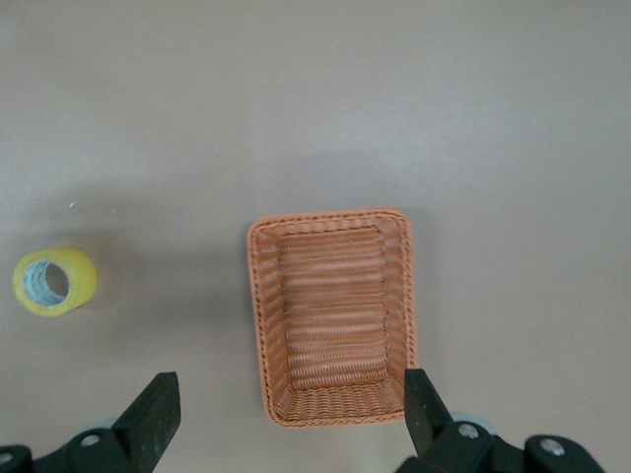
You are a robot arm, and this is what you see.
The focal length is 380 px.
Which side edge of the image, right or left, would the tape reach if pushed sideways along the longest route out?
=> right
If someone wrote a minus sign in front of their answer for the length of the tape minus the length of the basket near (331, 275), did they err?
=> no
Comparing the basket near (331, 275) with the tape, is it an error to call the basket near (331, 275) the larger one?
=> no
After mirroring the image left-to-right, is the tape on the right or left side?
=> right
